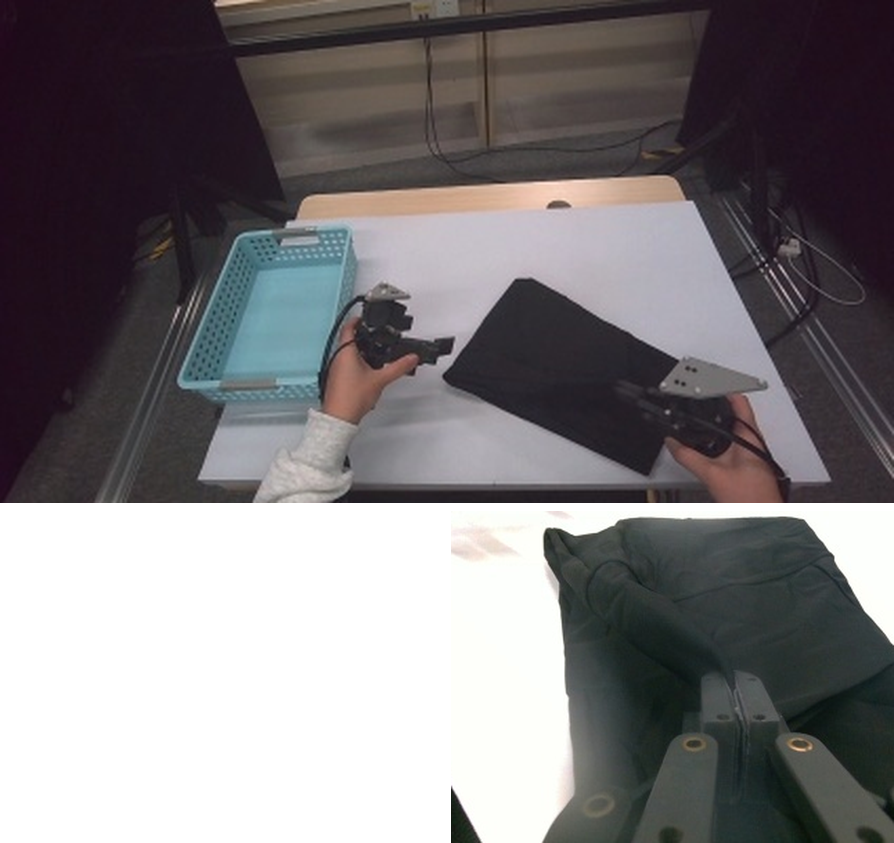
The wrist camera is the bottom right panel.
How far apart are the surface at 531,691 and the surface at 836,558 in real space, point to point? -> They're about 26.9cm apart.
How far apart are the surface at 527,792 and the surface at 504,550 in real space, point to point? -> They're about 24.1cm apart.
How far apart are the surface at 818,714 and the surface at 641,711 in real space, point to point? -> They're about 9.6cm apart.
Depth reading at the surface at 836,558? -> Somewhere near 25.8cm.
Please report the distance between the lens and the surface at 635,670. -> Roughly 17.4cm.
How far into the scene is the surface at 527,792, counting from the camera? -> It's about 15.2cm away.
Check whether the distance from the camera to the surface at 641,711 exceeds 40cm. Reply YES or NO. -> NO
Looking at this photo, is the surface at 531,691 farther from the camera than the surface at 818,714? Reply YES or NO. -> YES
